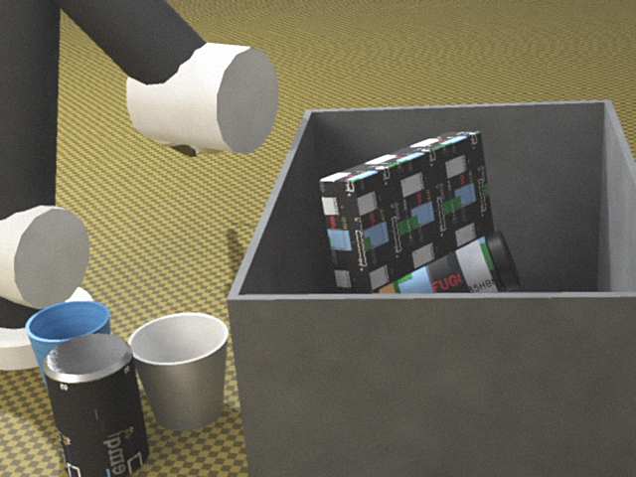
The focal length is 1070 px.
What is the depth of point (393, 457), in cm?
76.2
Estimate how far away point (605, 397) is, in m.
0.719
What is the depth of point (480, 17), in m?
2.261
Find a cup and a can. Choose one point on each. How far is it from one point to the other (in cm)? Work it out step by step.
Cup: at (185, 383), depth ≈ 93.6 cm
Can: at (96, 406), depth ≈ 87.0 cm
Difference in the image plane ≈ 6.5 cm
Depth difference = 93.6 - 87.0 = 6.6 cm
Distance = √(difference in the image plane² + depth difference²) = √(6.5² + 6.6²) = 9.3 cm
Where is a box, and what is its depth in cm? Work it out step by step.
Location: (406, 210)
Edges: (388, 154), (429, 264)
Apparent size = √((429 - 388)² + (264 - 154)²) = 117 px
Real size ≈ 9.8 cm
Distance = focal length · real size / apparent size = 1070 · 9.8 / 117 = 89.6 cm
